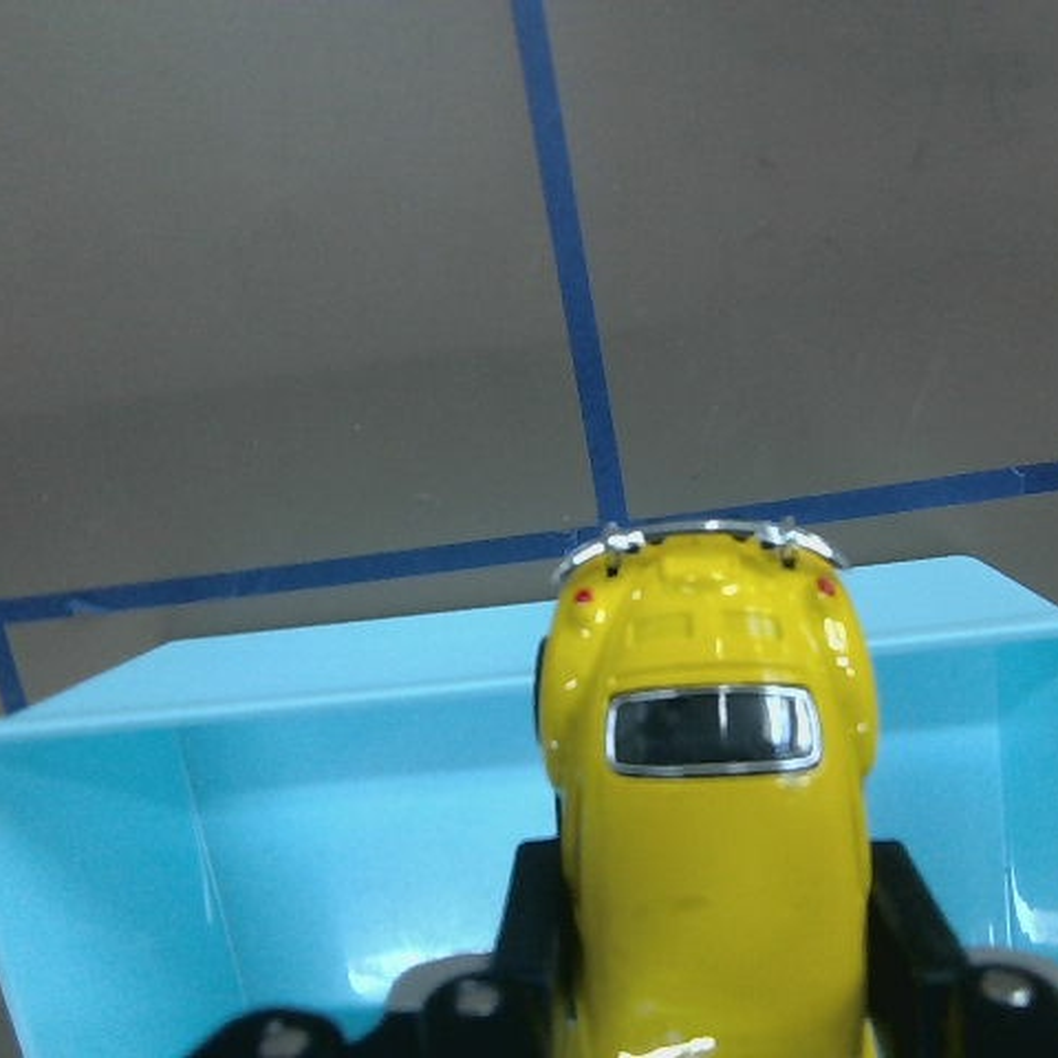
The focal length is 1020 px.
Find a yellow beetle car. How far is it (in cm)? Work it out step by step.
Pixel: (706, 684)
Endpoints: (556, 789), (860, 789)
Size in the image = 860 - 556 = 304 px
True size: about 4.1 cm
Depth = focal length * true size / size in the image = 1020 * 4.1 / 304 = 13.8 cm
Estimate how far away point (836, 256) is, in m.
0.33
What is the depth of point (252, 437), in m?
0.36
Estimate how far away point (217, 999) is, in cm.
38.8
